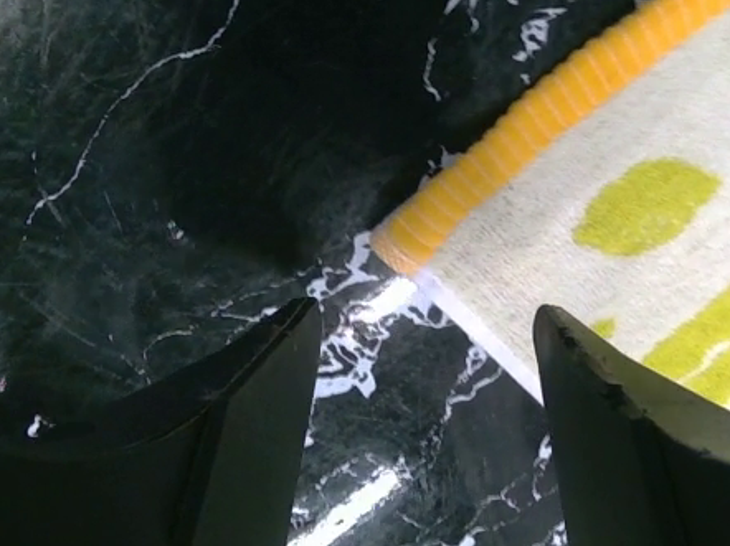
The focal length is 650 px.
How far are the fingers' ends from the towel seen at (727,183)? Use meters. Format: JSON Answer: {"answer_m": 0.091}
